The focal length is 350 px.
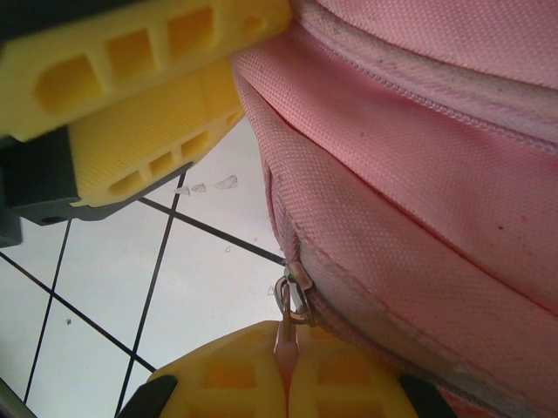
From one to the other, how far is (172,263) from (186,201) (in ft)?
0.131

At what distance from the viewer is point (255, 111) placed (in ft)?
0.263

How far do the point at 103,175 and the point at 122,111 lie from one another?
1.6 cm

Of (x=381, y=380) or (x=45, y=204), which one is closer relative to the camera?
(x=381, y=380)

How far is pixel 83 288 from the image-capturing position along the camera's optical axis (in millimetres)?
254

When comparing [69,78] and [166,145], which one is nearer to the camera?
[69,78]

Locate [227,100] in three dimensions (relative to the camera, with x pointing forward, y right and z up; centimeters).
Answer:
(9.2, -1.4, 3.0)

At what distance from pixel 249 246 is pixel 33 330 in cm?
22.2

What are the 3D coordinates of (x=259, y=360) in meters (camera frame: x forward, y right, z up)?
(0.069, -0.004, -0.030)

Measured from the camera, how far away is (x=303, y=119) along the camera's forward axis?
0.076m

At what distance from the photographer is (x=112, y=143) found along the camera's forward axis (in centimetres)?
8.2

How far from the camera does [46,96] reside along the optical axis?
5.1 cm

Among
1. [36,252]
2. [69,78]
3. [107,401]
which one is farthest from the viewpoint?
[36,252]

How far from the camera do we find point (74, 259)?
0.854ft

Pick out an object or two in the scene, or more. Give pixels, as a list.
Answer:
- metal slider (295, 293)

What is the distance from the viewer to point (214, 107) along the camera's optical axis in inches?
3.57

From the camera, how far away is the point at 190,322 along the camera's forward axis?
0.206 metres
